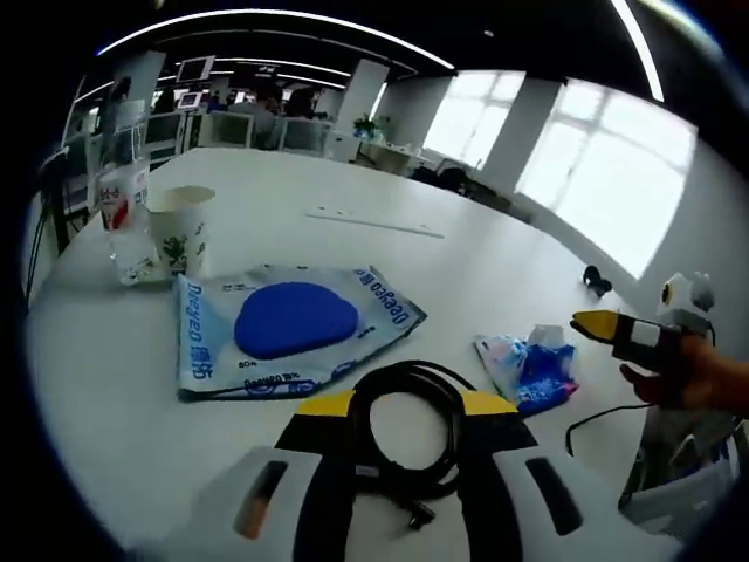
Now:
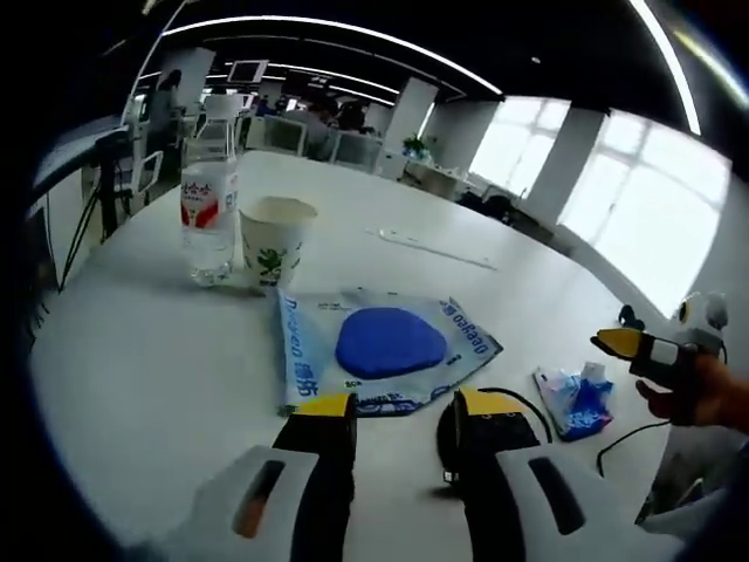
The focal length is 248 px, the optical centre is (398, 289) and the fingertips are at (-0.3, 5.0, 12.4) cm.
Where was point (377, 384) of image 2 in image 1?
[273, 364]
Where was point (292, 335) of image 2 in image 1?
[191, 319]
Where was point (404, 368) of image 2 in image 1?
[305, 344]
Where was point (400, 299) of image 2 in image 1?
[311, 272]
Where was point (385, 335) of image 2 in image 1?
[286, 311]
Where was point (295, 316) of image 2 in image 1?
[198, 301]
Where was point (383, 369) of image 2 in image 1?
[281, 347]
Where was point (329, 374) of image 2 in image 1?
[225, 355]
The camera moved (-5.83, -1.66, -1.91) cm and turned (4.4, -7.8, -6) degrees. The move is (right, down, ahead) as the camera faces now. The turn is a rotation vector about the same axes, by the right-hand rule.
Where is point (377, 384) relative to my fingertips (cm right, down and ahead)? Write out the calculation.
In image 1: (273, 364)
Lens distortion: too large to triangulate
Estimated depth ≈ 18.5 cm
Right of the camera ≈ -1.7 cm
Down from the camera ≈ 7.5 cm
From the fingertips = (right, down, depth) − fingertips = (-1.7, 7.5, 18.5) − (-0.3, 5.0, 12.4) = (-1.4, 2.5, 6.1) cm
Would closing now pinch that exact spot? no
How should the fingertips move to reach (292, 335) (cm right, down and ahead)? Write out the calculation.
In image 1: (191, 319)
Lens distortion: too large to triangulate
Estimated depth ≈ 17.8 cm
Right of the camera ≈ -8.2 cm
Down from the camera ≈ 3.6 cm
From the fingertips = (right, down, depth) − fingertips = (-8.2, 3.6, 17.8) − (-0.3, 5.0, 12.4) = (-7.9, -1.4, 5.4) cm
Would closing now pinch that exact spot? no
